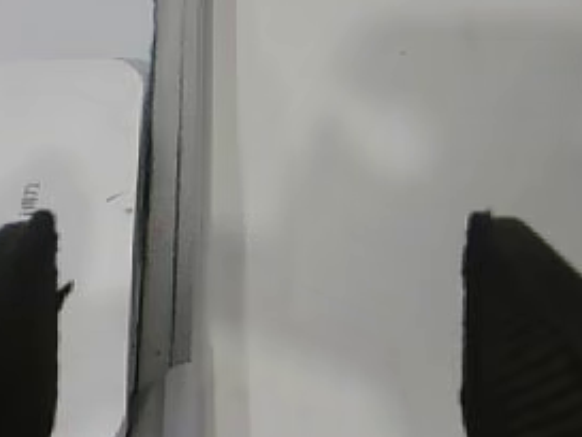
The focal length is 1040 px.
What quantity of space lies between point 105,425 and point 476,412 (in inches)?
7.13

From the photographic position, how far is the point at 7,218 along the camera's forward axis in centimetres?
30.4

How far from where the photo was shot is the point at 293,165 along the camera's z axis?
36.2 cm

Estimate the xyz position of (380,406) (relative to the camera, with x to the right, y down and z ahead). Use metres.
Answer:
(0.026, 0.055, 0.324)

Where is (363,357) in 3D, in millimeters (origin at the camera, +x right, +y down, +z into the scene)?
(22, 42, 331)

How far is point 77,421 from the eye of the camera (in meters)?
0.282

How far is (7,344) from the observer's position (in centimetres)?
10.0

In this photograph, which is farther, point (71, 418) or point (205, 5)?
point (205, 5)

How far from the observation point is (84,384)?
28.5cm

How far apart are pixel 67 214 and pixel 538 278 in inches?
8.73

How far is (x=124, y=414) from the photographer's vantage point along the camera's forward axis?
28.4 centimetres

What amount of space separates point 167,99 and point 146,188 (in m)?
0.039

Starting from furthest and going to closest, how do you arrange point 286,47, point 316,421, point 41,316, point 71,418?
point 286,47, point 316,421, point 71,418, point 41,316

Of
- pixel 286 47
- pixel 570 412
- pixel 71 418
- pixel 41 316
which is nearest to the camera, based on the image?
pixel 570 412

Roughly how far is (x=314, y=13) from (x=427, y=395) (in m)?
0.149

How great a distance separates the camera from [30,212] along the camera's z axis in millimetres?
306

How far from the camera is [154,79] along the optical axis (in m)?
0.370

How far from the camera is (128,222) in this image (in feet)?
1.001

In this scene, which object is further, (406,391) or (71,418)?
(406,391)

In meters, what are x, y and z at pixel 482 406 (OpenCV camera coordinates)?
(0.020, 0.019, 0.115)

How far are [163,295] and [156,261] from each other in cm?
1.2

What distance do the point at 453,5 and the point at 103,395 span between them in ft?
0.659

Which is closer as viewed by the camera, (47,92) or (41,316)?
(41,316)
